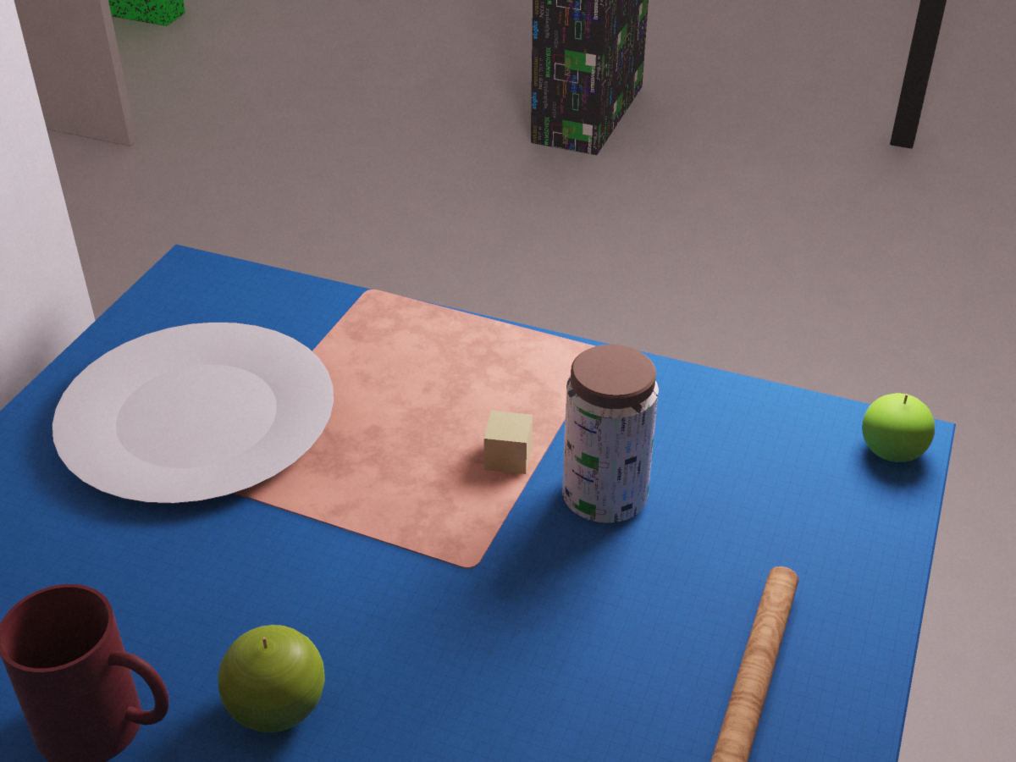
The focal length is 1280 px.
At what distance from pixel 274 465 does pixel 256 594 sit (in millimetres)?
140

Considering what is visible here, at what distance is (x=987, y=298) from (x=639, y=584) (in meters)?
1.941

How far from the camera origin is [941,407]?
2.467 m

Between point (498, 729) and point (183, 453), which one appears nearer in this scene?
point (498, 729)

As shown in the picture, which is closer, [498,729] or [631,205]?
[498,729]

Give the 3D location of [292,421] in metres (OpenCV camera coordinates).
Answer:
(-0.203, 0.038, 1.209)

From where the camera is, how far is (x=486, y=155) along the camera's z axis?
3215 millimetres

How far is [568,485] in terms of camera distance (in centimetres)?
111.6

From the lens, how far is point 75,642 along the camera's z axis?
3.138 feet

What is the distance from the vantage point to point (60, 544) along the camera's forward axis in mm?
1103

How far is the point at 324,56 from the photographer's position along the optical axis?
11.973ft

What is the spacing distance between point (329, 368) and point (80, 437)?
0.811 ft

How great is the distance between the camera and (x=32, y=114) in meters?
1.418

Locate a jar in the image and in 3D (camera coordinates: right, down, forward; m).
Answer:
(609, 433), at (0.083, 0.043, 1.049)

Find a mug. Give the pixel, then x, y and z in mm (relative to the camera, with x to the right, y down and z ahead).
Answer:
(84, 689), at (-292, 213, 884)

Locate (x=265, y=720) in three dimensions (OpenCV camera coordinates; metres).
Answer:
(-0.174, 0.244, 0.919)

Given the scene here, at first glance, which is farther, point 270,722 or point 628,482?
point 628,482

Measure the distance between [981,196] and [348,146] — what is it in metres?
1.555

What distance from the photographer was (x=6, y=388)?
4.865 feet
